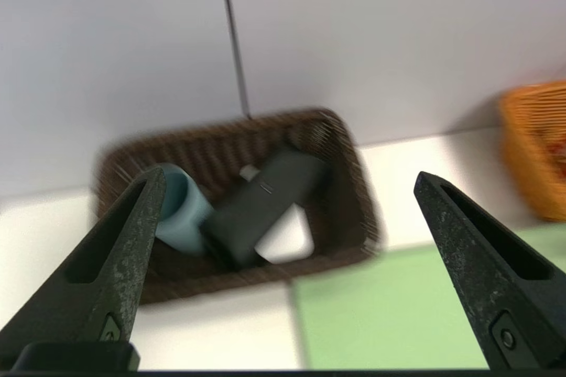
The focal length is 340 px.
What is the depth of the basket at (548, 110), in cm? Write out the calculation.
Physical size ~ 17.6 cm
Opposite edges: (549, 83), (549, 219)
Apparent size = 219 - 83 = 136 px
Distance from the camera = focal length * physical size / apparent size = 340 * 17.6 / 136 = 44.0 cm
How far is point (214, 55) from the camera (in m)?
0.335
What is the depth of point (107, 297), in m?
0.073
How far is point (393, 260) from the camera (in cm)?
43.0
